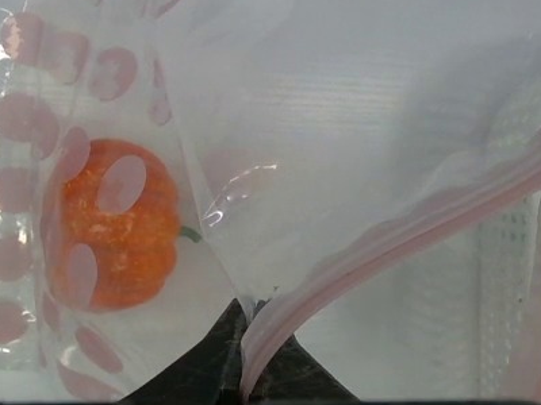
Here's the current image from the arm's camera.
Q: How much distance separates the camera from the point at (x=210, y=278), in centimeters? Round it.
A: 33 cm.
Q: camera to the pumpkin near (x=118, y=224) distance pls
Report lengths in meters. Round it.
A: 0.29 m.
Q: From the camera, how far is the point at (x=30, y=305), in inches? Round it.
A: 12 in.
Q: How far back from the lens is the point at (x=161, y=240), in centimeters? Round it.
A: 30 cm.
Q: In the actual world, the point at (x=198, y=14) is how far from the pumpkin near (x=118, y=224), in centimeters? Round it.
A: 13 cm.
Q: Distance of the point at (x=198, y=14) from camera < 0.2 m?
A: No.
